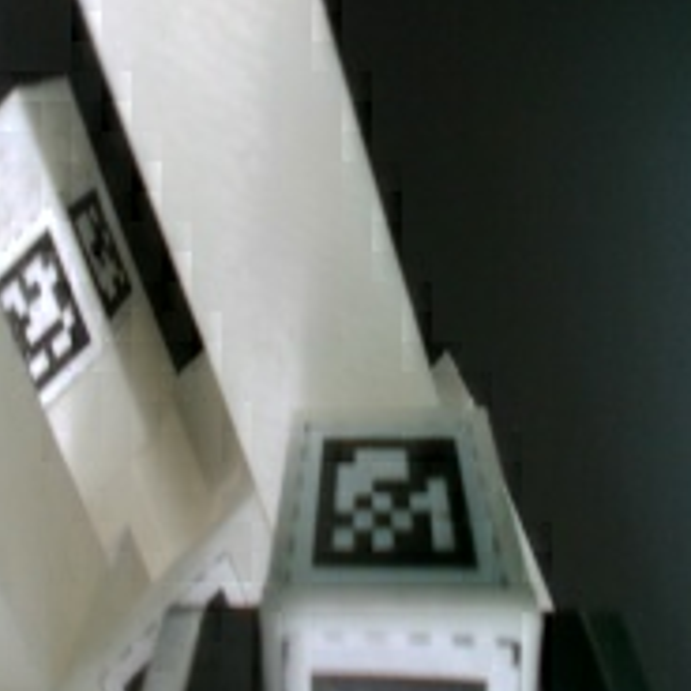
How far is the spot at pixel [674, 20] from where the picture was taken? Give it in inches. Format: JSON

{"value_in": 7.4}

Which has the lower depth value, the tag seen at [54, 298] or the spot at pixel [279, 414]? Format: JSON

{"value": "spot at pixel [279, 414]"}

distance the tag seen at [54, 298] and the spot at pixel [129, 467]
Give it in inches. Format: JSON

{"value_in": 1.3}

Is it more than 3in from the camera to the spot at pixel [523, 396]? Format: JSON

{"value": true}

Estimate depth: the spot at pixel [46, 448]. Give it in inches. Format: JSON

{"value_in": 4.7}

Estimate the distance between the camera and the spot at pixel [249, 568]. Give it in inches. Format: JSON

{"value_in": 3.8}

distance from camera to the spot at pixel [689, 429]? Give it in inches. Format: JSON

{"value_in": 8.2}

